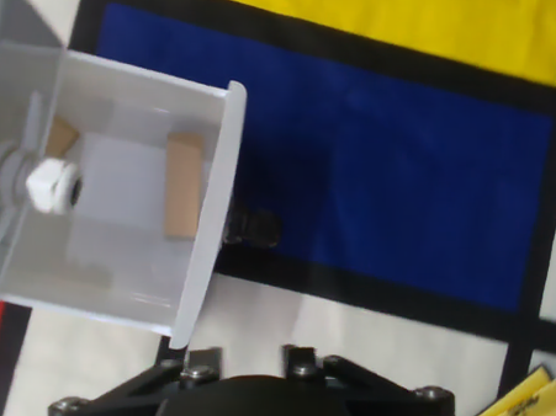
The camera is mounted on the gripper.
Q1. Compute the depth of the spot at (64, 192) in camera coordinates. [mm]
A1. Approximately 264 millimetres.

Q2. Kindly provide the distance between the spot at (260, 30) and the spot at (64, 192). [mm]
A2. Around 245 millimetres, point to point.

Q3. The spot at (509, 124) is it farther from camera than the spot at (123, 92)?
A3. yes

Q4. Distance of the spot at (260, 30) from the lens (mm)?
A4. The depth is 447 millimetres.

